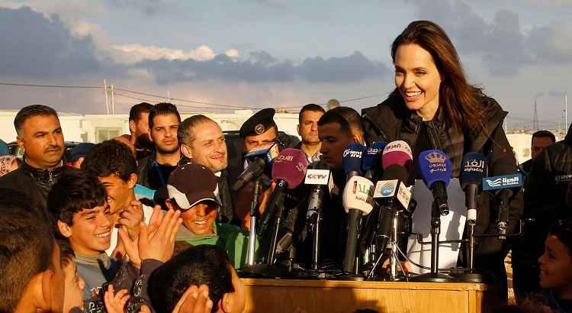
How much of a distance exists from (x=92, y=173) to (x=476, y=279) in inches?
88.6

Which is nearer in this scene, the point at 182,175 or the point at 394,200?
the point at 394,200

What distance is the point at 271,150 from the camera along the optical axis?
5547mm

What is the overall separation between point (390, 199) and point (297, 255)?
3.77 ft

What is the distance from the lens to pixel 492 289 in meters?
4.24

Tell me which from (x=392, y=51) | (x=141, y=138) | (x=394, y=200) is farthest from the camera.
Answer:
(x=141, y=138)

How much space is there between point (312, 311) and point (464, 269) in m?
0.76

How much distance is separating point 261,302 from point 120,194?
5.42 feet

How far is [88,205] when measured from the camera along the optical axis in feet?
16.0

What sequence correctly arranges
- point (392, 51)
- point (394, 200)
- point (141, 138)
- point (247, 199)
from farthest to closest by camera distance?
point (141, 138) > point (247, 199) > point (392, 51) > point (394, 200)

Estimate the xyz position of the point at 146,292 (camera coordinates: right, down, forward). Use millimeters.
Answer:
(-580, 561, 3785)

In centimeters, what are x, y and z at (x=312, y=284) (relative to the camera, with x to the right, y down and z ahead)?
(12, 60, 428)

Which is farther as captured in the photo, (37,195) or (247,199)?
(247,199)

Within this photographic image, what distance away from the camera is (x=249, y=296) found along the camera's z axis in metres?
4.39

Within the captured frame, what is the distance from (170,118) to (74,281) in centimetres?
408

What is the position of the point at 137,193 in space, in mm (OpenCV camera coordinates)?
(-1003, 250, 6176)

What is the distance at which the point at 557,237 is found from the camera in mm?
4328

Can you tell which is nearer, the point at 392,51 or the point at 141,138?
the point at 392,51

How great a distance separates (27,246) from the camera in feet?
8.37

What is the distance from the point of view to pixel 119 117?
30609 millimetres

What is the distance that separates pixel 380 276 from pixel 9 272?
239cm

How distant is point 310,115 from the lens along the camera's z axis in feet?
28.9

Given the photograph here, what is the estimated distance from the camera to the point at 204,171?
18.1 ft
